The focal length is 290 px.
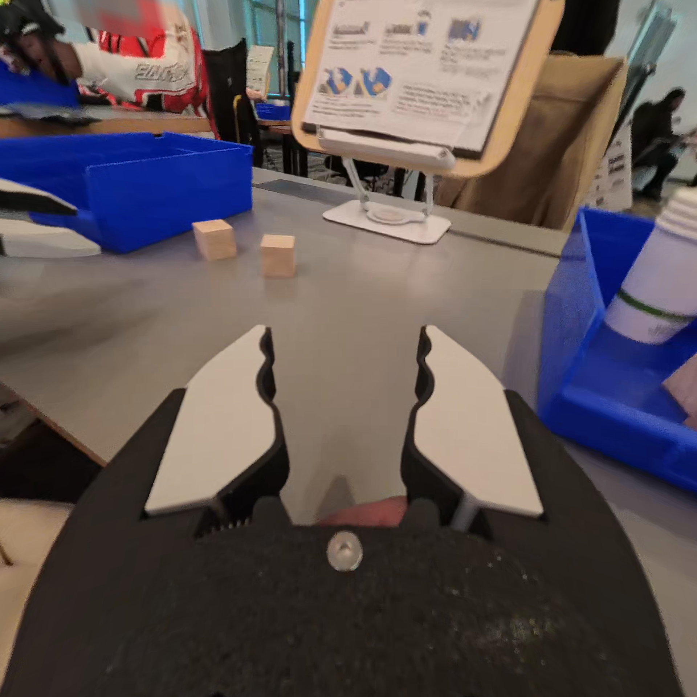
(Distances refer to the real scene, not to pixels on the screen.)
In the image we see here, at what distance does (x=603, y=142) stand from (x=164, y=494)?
163.6 centimetres

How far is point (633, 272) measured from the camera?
1.012 feet

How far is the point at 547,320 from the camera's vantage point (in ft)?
1.04

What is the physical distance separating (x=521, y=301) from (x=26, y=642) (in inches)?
17.29

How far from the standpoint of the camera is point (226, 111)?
4.480 feet

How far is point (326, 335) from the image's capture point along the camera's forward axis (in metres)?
0.29

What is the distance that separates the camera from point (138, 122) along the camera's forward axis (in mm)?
707

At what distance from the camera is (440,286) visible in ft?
1.27

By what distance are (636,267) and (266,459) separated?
0.41m

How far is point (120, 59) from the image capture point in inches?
30.14

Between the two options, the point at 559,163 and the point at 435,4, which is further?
the point at 559,163

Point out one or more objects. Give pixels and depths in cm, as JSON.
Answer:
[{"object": "blue bin", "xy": [573, 411], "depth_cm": 18.7}]

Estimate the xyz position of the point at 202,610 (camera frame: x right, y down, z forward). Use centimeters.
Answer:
(-2.1, 3.8, 4.3)

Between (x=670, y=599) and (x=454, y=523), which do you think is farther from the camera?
(x=670, y=599)

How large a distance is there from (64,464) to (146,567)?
365 mm

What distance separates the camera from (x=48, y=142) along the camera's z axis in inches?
16.70

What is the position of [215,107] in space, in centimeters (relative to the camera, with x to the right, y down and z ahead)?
(-61.9, -112.6, 136.5)

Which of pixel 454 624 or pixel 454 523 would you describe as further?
pixel 454 523
